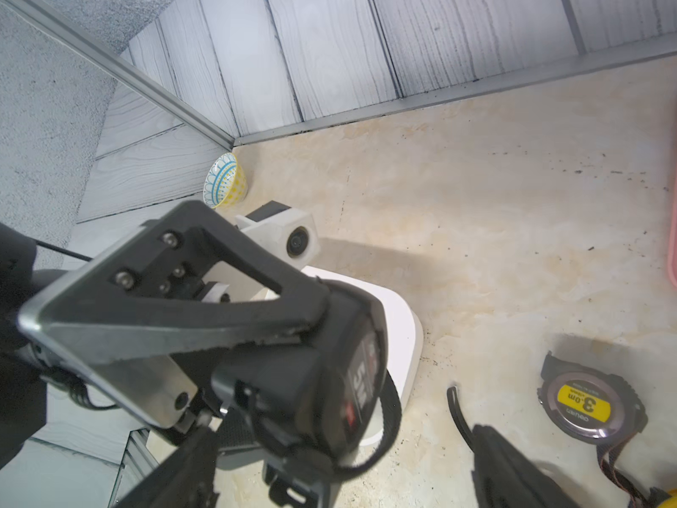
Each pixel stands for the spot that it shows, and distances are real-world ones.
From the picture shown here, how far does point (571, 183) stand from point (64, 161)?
0.825 m

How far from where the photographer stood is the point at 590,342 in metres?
0.260

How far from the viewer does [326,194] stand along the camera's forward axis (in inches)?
20.18

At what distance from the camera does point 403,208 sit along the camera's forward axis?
415 mm

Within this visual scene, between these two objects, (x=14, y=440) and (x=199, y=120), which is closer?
(x=14, y=440)

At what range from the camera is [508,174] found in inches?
13.54

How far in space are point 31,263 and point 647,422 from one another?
0.428 m

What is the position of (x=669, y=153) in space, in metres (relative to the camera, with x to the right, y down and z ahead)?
(0.313, -0.088, 0.265)

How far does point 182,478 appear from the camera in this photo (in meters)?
0.069

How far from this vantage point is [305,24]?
1.421 ft

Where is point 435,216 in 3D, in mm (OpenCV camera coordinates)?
(131, -46, 383)

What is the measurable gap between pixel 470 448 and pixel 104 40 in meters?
0.855

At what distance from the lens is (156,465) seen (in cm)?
59.0

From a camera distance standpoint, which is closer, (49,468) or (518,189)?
(518,189)

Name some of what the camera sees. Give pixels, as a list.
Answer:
- black tape measure [333,373]

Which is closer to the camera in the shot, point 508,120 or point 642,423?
point 642,423

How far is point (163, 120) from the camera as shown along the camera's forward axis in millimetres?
662

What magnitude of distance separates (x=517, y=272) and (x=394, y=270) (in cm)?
14.8
